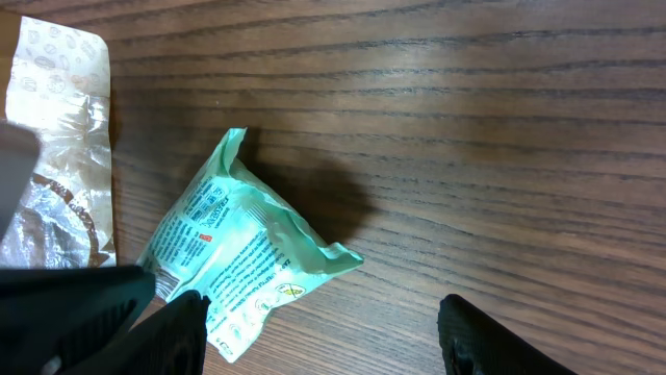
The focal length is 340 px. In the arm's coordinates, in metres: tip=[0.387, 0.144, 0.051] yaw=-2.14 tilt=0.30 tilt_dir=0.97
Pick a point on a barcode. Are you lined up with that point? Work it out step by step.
Barcode: pixel (168, 281)
Spot straight below the gripper: (370, 215)
Error right in the image ≈ -0.102 m
Error up in the image ≈ -0.049 m
Image right, in the arm's axes = (cos(yaw), sin(yaw)) = (cos(-2.14), sin(-2.14)) = (-0.539, -0.842)
Image up, in the arm's axes = (-sin(yaw), cos(yaw)) = (0.842, -0.539)
Move = error right × image right + error up × image up = -0.102 × (-0.539, -0.842) + (-0.049) × (0.842, -0.539) = (0.014, 0.112) m
Goal = tip + move = (0.387, 0.144) + (0.014, 0.112) = (0.401, 0.256) m
Length of the move = √(0.014² + 0.112²) = 0.113 m
Lined up (within 0.02 m)? 0.113 ≥ 0.02, so no
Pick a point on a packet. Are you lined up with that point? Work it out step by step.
Packet: pixel (234, 248)
Spot straight below the gripper: (370, 215)
Error right in the image ≈ -0.052 m
Error up in the image ≈ -0.010 m
Image right, in the arm's axes = (cos(yaw), sin(yaw)) = (cos(-2.14), sin(-2.14)) = (-0.539, -0.842)
Image up, in the arm's axes = (-sin(yaw), cos(yaw)) = (0.842, -0.539)
Move = error right × image right + error up × image up = -0.052 × (-0.539, -0.842) + (-0.010) × (0.842, -0.539) = (0.020, 0.049) m
Goal = tip + move = (0.387, 0.144) + (0.020, 0.049) = (0.407, 0.193) m
Length of the move = √(0.020² + 0.049²) = 0.053 m
Lined up (within 0.02 m)? 0.053 ≥ 0.02, so no
